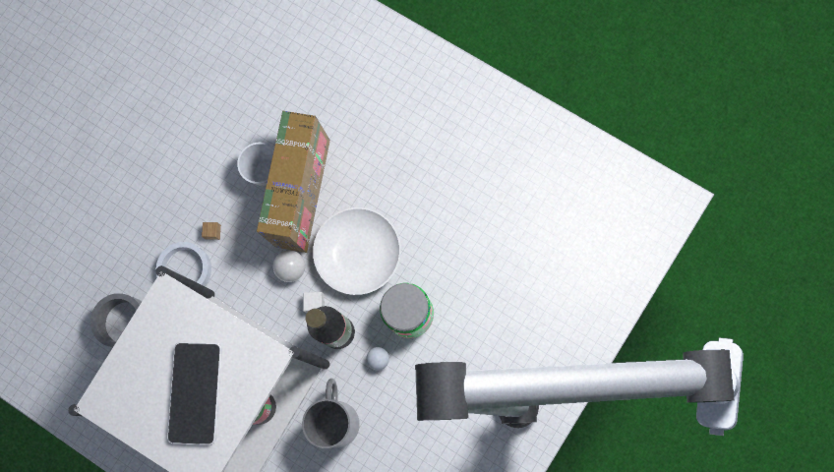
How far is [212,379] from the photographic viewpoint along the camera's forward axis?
160.6cm

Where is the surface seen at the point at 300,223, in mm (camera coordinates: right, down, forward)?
(-200, -21, 1831)

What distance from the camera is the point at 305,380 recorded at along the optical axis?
186.7cm

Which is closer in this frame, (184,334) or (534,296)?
(184,334)

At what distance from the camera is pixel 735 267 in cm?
268.3

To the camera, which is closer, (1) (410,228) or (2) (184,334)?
(2) (184,334)

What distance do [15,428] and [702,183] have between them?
6.158 ft

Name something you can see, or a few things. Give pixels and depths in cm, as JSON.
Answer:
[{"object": "bowl", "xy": [357, 251], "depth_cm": 191.0}, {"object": "cup", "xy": [256, 162], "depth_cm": 194.6}]

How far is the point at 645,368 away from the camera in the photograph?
4.031 ft

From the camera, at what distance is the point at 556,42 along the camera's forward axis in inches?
111.48

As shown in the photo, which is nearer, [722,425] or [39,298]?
[722,425]

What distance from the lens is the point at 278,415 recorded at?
6.100 ft

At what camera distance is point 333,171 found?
1945 millimetres

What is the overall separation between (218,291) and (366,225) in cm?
29.1

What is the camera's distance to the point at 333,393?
184.0cm

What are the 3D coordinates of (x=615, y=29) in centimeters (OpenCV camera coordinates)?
(52.3, -54.4, 282.4)

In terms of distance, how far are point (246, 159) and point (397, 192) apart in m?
0.28

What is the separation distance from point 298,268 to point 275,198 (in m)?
0.15
